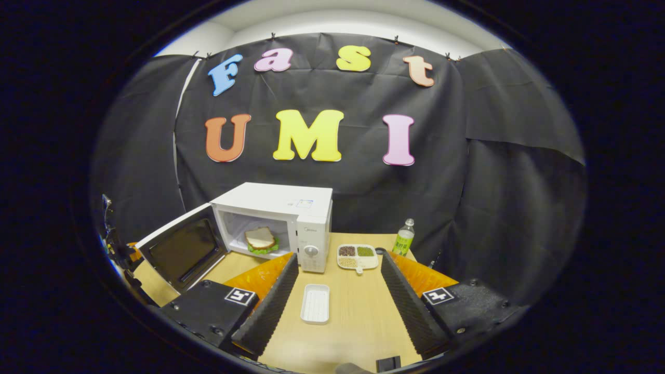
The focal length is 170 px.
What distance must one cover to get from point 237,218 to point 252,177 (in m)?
0.327

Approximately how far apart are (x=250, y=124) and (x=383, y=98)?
2.459 ft

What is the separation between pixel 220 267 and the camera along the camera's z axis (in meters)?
0.463

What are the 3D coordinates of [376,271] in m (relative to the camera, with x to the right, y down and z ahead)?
(0.161, 0.347, 0.549)

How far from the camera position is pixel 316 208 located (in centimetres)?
52.6

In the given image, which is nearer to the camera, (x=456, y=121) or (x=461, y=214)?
(x=456, y=121)

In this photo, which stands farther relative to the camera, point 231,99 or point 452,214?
point 452,214

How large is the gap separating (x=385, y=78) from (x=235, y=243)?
119.8 cm

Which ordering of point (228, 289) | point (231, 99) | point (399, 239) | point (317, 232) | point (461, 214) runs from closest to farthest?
point (228, 289) < point (317, 232) < point (399, 239) < point (231, 99) < point (461, 214)

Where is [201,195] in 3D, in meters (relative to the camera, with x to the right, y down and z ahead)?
(-0.911, 0.035, 0.880)

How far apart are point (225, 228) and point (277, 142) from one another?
0.568 meters

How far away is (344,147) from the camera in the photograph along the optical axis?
84.6 centimetres

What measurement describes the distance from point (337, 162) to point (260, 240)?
22.60 inches

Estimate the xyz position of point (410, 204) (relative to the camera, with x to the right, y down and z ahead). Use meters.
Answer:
(0.439, 0.090, 0.886)

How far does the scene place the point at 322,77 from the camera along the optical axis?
2.363ft

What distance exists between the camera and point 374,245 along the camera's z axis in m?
0.735

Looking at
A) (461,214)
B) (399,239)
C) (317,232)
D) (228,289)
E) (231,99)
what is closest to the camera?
(228,289)

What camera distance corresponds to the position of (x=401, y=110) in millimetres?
759

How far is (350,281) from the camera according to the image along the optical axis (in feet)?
1.633

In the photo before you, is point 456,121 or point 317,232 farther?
point 456,121

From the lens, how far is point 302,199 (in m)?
0.589

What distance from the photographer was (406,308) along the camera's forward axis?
7.1 centimetres

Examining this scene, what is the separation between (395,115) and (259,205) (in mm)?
812
